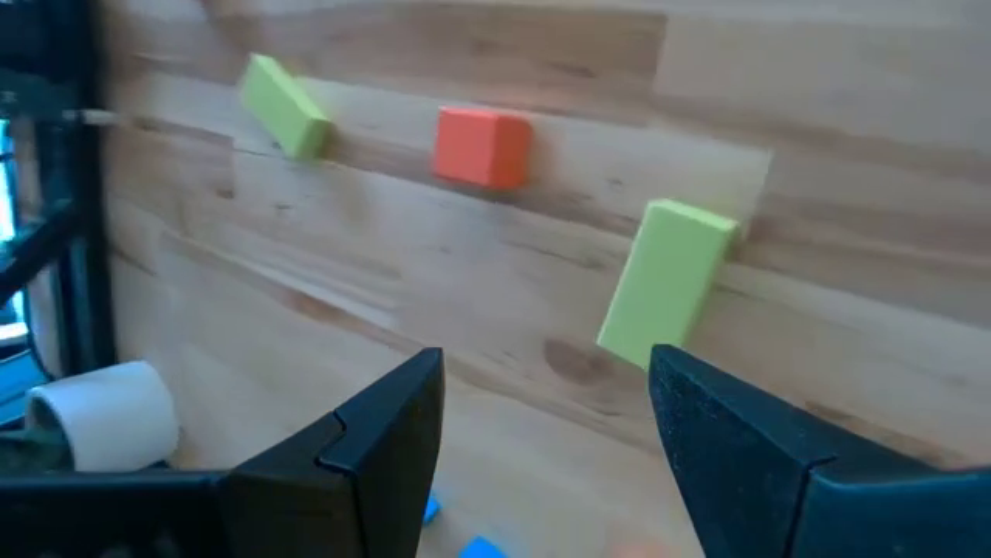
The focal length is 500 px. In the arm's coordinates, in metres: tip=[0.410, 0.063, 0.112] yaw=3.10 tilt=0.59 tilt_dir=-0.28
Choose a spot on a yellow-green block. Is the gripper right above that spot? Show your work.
Yellow-green block: at (683, 239)
Going straight down, the gripper lands at: (668, 284)
Offset right in the picture ≈ 0.004 m
Offset up in the picture ≈ 0.016 m
Picture right, in the arm's axes = (cos(yaw), sin(yaw)) = (cos(3.10), sin(3.10)) = (-0.999, 0.042)
Picture up, in the arm's axes = (-sin(yaw), cos(yaw)) = (-0.042, -0.999)
Move = offset right × picture right + offset up × picture up = 0.004 × (-0.999, 0.042) + 0.016 × (-0.042, -0.999) = (-0.005, -0.016) m
Target = tip + move = (0.410, 0.063) + (-0.005, -0.016) = (0.405, 0.047) m
Distance to move = √((-0.005)² + (-0.016)²) = 0.017 m
Lined up (within 0.02 m)? 0.017 < 0.02, so yes
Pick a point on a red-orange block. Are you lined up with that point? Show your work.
Red-orange block: at (483, 137)
Going straight down, the gripper lands at: (668, 284)
Offset right in the picture ≈ -0.078 m
Offset up in the picture ≈ 0.053 m
Picture right, in the arm's axes = (cos(yaw), sin(yaw)) = (cos(3.10), sin(3.10)) = (-0.999, 0.042)
Picture up, in the arm's axes = (-sin(yaw), cos(yaw)) = (-0.042, -0.999)
Move = offset right × picture right + offset up × picture up = -0.078 × (-0.999, 0.042) + 0.053 × (-0.042, -0.999) = (0.076, -0.056) m
Target = tip + move = (0.410, 0.063) + (0.076, -0.056) = (0.486, 0.007) m
Distance to move = √(0.076² + (-0.056)²) = 0.094 m
Lined up (within 0.02 m)? 0.094 ≥ 0.02, so no
